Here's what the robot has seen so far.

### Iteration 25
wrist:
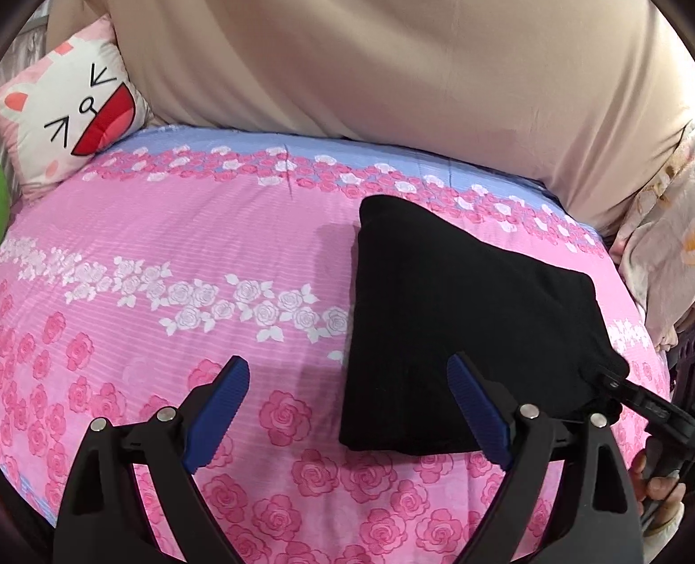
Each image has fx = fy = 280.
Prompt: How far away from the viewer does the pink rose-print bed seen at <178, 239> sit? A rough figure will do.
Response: Roughly 25cm.

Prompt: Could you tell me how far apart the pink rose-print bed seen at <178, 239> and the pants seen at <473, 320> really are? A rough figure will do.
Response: Roughly 29cm.

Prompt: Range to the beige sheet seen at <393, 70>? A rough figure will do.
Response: Roughly 31cm.


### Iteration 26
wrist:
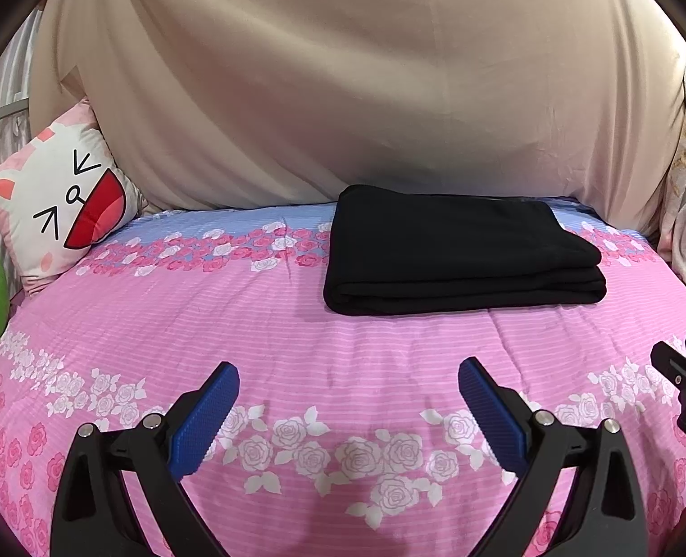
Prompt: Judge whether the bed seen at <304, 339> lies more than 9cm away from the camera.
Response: Yes.

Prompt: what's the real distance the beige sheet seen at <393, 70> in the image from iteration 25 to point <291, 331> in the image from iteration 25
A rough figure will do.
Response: Roughly 38cm.

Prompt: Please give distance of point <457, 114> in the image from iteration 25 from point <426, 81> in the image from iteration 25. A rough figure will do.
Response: Roughly 8cm.

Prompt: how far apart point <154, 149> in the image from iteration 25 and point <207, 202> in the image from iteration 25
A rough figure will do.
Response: Roughly 28cm.

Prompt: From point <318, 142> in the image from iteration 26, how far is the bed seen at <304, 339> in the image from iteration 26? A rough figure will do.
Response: Roughly 28cm.

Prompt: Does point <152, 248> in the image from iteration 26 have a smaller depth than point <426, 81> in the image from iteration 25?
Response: No.

